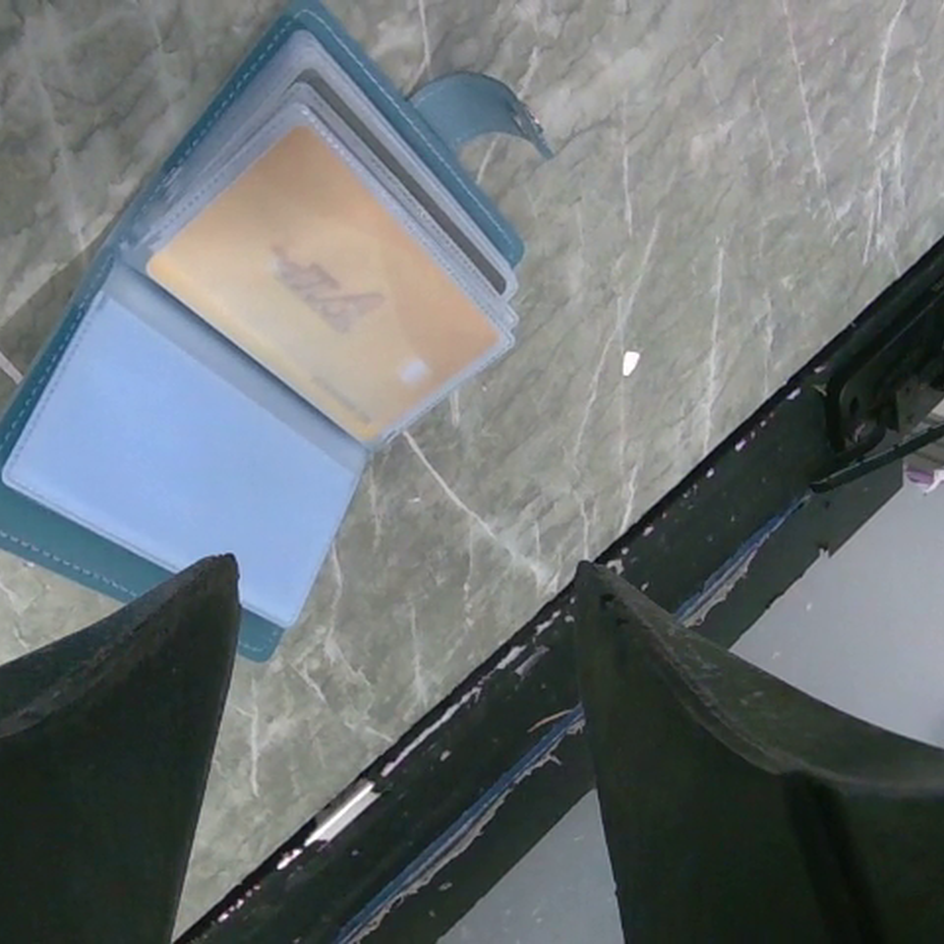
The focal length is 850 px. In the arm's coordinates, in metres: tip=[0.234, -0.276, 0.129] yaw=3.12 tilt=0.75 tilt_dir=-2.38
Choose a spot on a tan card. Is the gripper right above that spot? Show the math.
Tan card: pixel (297, 266)
Spot straight below the gripper: (213, 424)
Offset right in the image ≈ 0.024 m
Offset up in the image ≈ 0.041 m
Image right, in the arm's axes = (cos(yaw), sin(yaw)) = (cos(3.12), sin(3.12)) = (-1.000, 0.022)
Image up, in the arm's axes = (-sin(yaw), cos(yaw)) = (-0.022, -1.000)
Move = offset right × image right + offset up × image up = 0.024 × (-1.000, 0.022) + 0.041 × (-0.022, -1.000) = (-0.025, -0.040) m
Target = tip + move = (0.234, -0.276) + (-0.025, -0.040) = (0.209, -0.316) m
Length of the move = √((-0.025)² + (-0.040)²) = 0.047 m
Lined up (within 0.02 m)? 0.047 ≥ 0.02, so no
